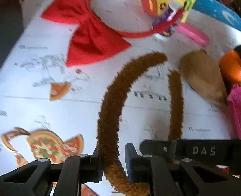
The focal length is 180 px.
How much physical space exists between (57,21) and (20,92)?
130 mm

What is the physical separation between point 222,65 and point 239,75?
0.042 meters

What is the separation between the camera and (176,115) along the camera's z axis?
0.199 metres

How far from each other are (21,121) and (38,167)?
0.468 feet

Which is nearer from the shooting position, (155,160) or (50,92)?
(155,160)

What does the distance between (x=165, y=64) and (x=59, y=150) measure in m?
0.212

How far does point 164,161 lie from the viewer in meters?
0.090

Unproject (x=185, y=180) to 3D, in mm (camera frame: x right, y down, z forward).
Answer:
(31, 39, 76)

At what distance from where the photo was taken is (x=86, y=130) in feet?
0.693

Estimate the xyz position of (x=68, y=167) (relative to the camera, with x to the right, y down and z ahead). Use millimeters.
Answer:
(-26, 34, 84)

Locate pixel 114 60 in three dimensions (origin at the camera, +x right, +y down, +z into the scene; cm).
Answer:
(-0.8, -5.5, 26.6)

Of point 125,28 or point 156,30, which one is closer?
point 156,30

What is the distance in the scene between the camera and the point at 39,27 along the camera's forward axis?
264 millimetres

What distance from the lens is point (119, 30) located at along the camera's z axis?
0.298 m

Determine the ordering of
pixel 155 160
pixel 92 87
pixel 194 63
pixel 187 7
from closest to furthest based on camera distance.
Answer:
pixel 155 160 < pixel 92 87 < pixel 194 63 < pixel 187 7

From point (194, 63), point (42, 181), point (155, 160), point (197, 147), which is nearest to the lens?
point (42, 181)

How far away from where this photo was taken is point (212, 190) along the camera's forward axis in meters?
0.060

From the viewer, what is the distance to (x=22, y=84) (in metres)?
0.219

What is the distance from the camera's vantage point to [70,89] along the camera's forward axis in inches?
9.03

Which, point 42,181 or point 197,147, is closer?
point 42,181

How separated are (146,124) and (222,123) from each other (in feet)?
0.518

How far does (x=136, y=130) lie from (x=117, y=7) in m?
0.238

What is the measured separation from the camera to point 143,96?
255mm
